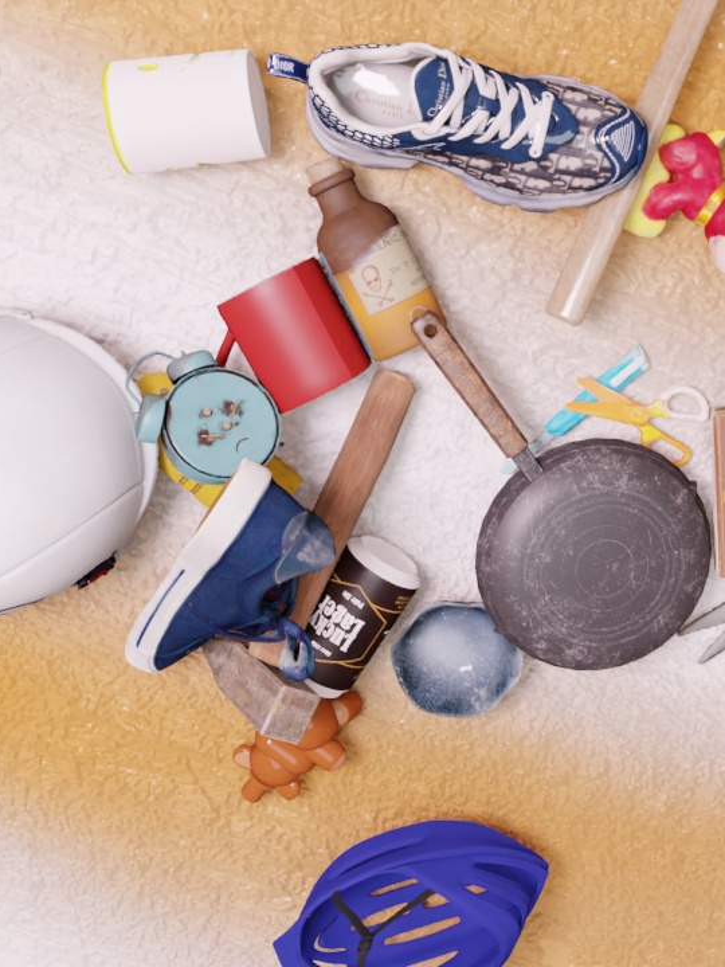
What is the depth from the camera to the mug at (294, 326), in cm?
97.7
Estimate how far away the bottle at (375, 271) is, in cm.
96.7
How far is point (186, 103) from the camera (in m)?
0.887
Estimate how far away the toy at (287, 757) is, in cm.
108.0
